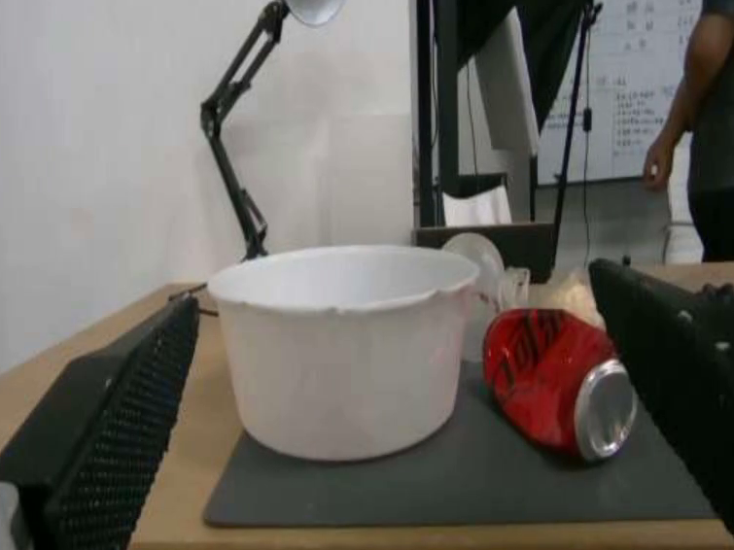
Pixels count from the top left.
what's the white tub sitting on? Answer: a dark grey mat
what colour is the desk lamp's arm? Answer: The lamp's arm is black.
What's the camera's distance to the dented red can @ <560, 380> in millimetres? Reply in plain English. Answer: 344 mm or so.
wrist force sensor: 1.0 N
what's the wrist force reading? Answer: The wrist force sensor reads 1.0 N.
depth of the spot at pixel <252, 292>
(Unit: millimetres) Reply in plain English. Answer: Roughly 448 mm.
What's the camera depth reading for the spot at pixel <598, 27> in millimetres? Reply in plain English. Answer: 2525 mm or so.
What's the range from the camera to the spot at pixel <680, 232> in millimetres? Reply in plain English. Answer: Roughly 2214 mm from the viewpoint.
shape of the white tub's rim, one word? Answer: Round
